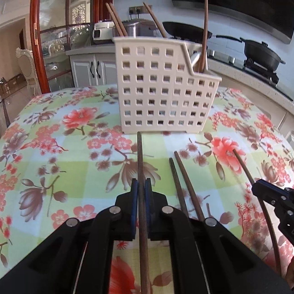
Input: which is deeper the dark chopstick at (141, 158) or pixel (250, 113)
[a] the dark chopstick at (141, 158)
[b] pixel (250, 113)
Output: b
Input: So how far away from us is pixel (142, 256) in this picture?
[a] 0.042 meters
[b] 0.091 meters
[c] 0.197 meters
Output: b
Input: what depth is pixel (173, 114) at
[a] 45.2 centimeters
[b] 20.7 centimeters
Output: b
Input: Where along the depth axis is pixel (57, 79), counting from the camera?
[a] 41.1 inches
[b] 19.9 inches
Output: a
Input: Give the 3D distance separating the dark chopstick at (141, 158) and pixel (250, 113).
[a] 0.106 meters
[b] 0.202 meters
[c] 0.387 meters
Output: c
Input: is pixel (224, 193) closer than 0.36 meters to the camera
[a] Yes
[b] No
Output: a
